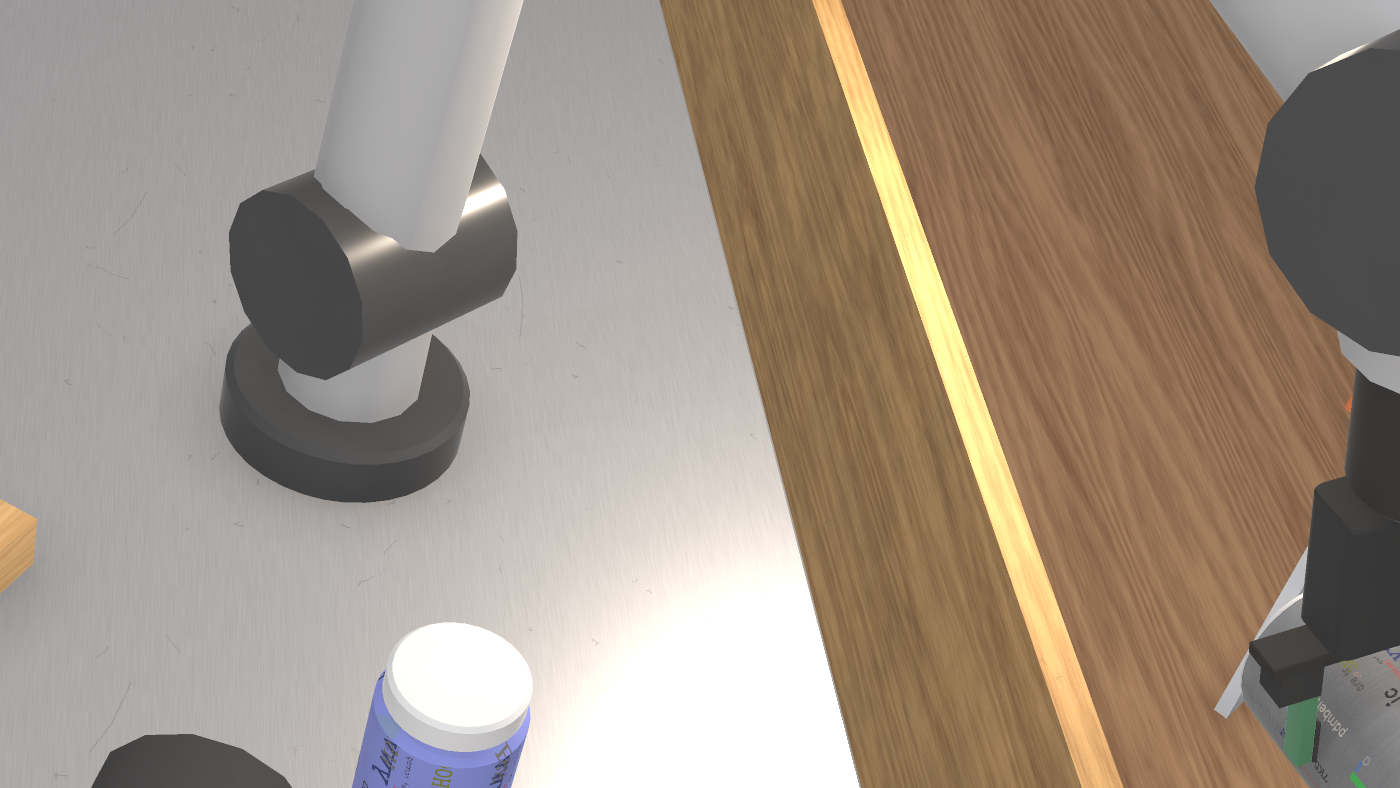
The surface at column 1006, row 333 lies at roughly 2.54 m from the camera.
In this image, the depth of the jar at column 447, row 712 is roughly 0.94 m.
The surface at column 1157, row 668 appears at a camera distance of 2.20 m.
